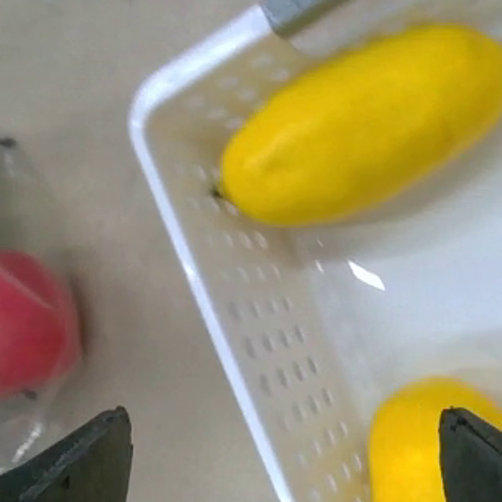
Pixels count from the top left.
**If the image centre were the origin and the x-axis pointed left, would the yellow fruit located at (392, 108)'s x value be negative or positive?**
Negative

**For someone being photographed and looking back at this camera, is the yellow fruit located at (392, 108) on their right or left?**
Left

